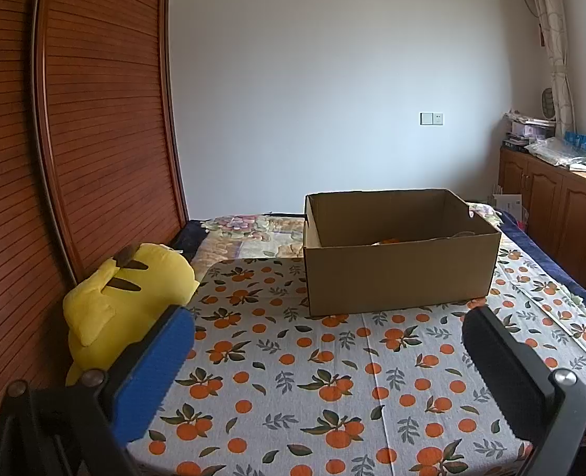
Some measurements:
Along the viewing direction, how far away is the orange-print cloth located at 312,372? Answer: approx. 383 millimeters
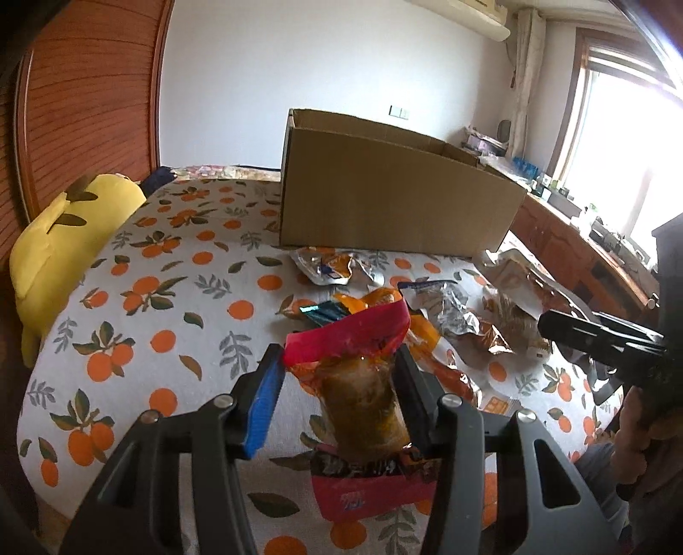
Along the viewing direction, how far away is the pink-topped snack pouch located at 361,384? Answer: approx. 93 millimeters
